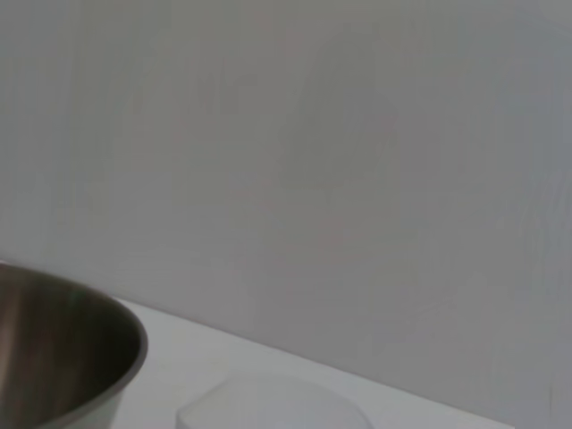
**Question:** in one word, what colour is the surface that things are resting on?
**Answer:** white

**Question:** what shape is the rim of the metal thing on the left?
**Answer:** its rim is curved and looks round.

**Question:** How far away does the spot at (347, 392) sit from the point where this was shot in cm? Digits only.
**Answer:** 44.6

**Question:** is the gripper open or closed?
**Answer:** can't tell, no gripper is clearly visible

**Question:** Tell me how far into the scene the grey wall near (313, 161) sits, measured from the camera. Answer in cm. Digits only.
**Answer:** 47.2

